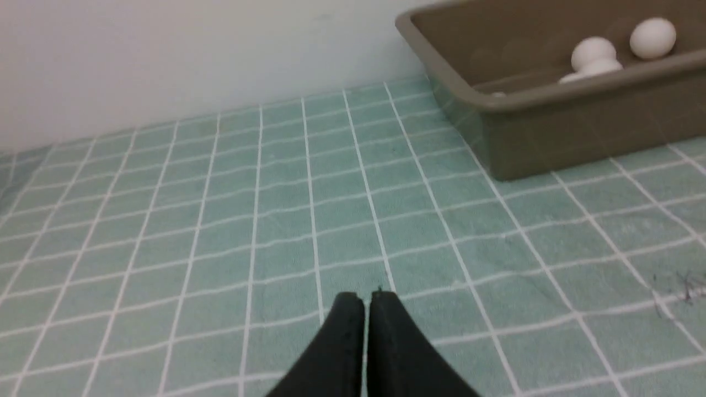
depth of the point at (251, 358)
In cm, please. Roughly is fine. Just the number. 29
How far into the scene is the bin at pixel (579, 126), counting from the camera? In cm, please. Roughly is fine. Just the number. 35
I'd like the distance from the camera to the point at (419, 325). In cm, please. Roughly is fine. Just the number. 29
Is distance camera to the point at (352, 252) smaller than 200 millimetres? No.
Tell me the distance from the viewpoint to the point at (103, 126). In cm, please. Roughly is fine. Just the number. 58
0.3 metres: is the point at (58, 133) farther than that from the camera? Yes.
